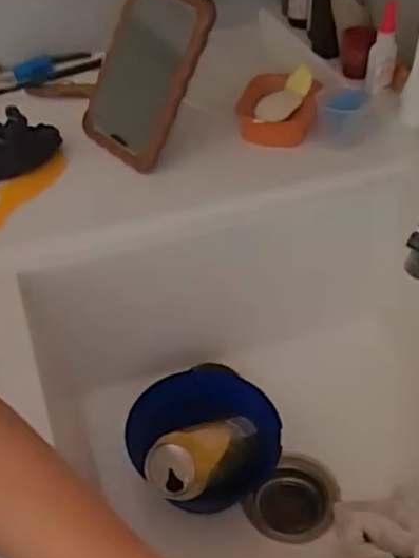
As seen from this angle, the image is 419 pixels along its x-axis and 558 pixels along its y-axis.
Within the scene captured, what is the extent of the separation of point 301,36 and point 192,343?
53.7 cm

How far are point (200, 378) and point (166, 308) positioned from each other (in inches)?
4.93

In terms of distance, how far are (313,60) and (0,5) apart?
0.525m

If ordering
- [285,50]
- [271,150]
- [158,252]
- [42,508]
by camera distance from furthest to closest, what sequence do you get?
[285,50] → [271,150] → [158,252] → [42,508]

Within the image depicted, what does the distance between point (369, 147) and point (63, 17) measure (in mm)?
544

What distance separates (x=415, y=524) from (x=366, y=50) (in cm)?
62.9

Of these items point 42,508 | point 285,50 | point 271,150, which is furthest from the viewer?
point 285,50

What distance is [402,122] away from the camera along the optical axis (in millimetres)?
884

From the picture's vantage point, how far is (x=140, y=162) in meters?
0.904

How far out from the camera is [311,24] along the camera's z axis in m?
1.094

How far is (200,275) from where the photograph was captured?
873 millimetres

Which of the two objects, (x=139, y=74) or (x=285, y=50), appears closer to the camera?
(x=139, y=74)

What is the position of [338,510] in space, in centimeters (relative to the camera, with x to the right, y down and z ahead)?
(14.5, 26.1, 75.3)

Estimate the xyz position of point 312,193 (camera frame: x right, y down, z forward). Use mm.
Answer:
(129, -107, 863)

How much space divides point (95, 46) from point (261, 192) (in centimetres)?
45.8

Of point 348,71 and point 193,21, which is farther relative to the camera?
point 348,71

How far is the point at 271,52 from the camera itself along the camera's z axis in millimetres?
1107

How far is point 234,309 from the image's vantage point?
91.5cm

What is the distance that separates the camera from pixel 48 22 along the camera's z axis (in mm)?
1122

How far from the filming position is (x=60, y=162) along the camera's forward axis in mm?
893

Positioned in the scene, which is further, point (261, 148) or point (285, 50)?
point (285, 50)

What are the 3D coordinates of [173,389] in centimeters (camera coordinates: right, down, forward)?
(-4.3, 13.2, 80.0)

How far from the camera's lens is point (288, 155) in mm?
913
